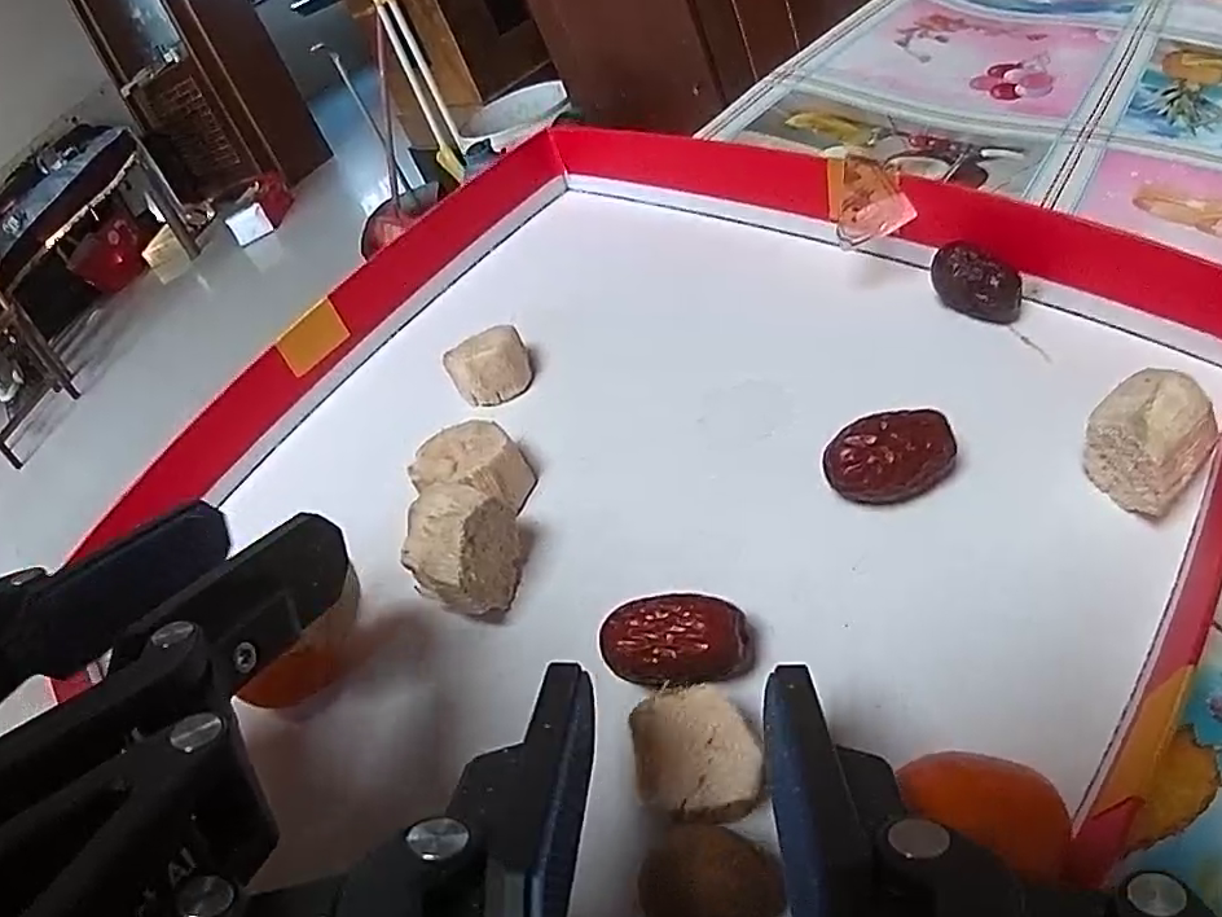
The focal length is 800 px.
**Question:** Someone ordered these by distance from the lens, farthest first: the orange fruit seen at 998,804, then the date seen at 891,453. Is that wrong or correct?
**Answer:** wrong

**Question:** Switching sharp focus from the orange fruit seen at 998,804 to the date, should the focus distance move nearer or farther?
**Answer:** farther

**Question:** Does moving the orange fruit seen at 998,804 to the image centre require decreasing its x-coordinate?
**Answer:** yes

